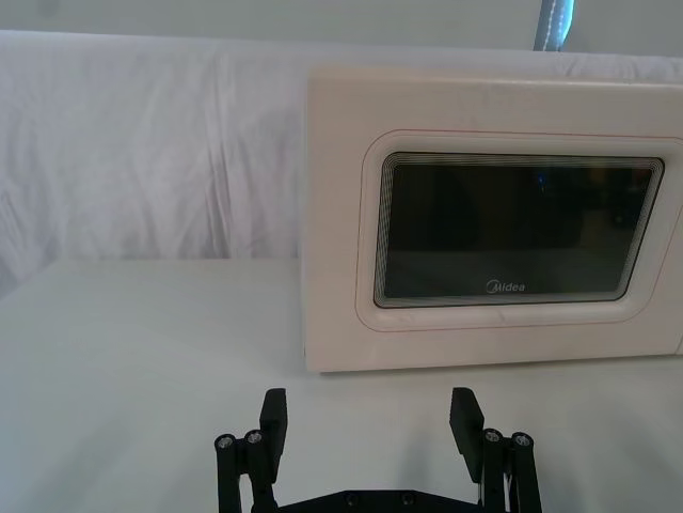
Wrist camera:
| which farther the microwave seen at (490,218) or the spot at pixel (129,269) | spot at pixel (129,269) |
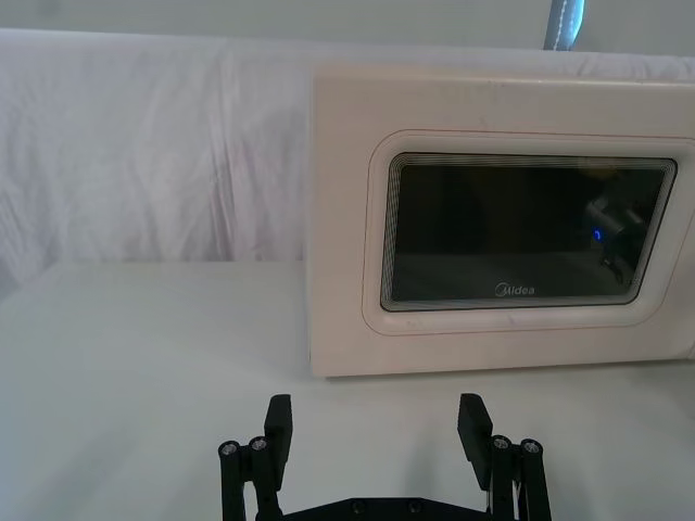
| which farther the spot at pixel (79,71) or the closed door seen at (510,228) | spot at pixel (79,71) |
